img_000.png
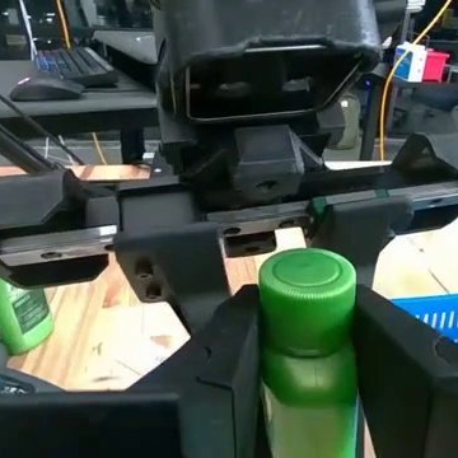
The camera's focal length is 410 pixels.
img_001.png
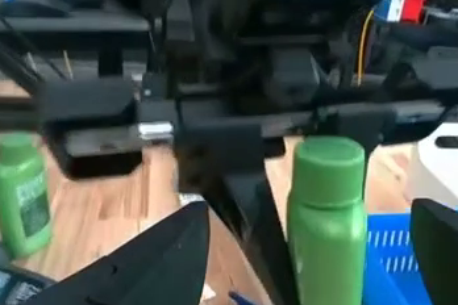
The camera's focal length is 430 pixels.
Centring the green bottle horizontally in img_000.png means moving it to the right.
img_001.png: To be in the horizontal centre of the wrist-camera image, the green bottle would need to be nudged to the left.
